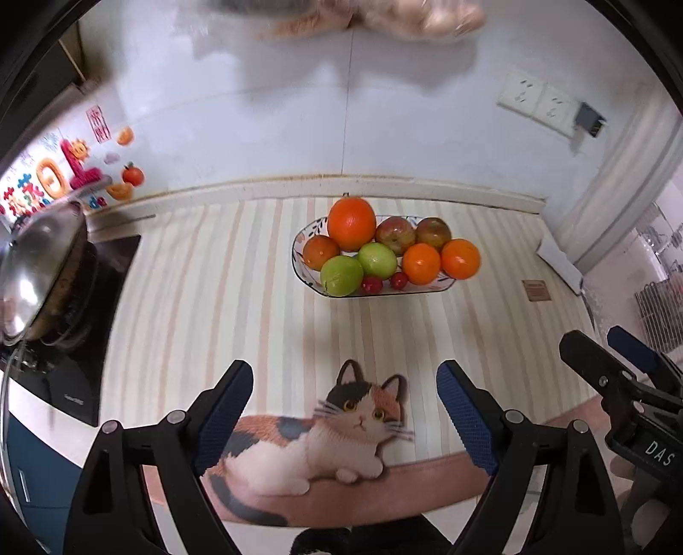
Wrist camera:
What's the distance between the surface at column 277, row 254 and the surface at column 225, row 453?
(A) 30.7 in
(B) 47.8 in
(C) 12.6 in
(D) 19.7 in
Answer: C
Looking at this photo, what's the depth of the surface at column 223, row 131?
(A) 14.1 in
(B) 30.0 in
Answer: A
distance camera the surface at column 275, row 269
(A) 8.1 in
(B) 16.4 in
(C) 2.0 in
(D) 4.0 in
Answer: B
From the camera's viewpoint, is the surface at column 205, row 226 closer in than the surface at column 225, row 453?
(A) No
(B) Yes
Answer: A
